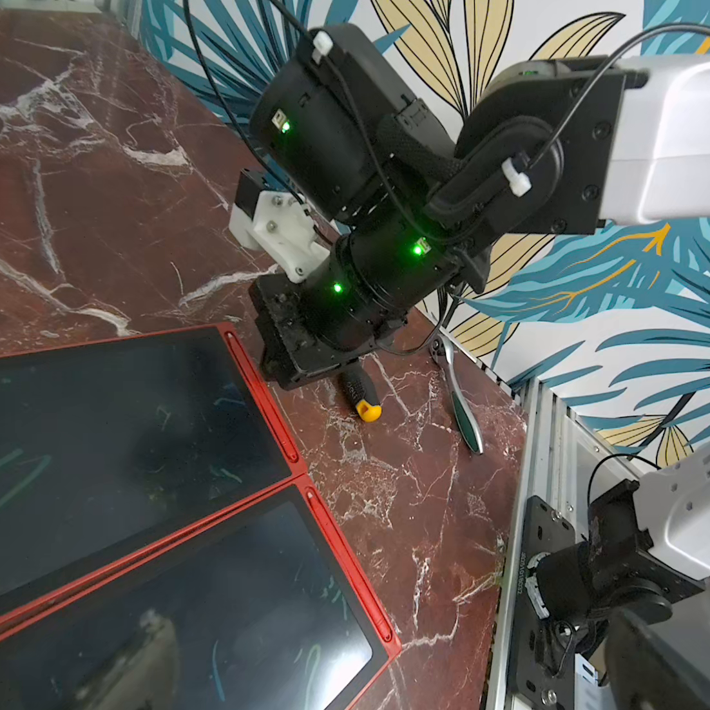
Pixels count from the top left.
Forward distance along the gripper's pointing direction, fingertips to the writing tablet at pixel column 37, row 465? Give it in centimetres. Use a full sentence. The forward distance from the fingertips along the gripper's pointing direction to the writing tablet at pixel column 37, row 465 is 14.4 centimetres.
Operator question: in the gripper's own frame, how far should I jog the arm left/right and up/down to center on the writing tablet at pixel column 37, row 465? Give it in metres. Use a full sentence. Aligning the claw with the writing tablet at pixel column 37, row 465 in the gripper's frame takes 0.207 metres to the left and 0.066 metres down.
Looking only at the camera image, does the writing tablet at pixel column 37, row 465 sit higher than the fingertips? Yes.
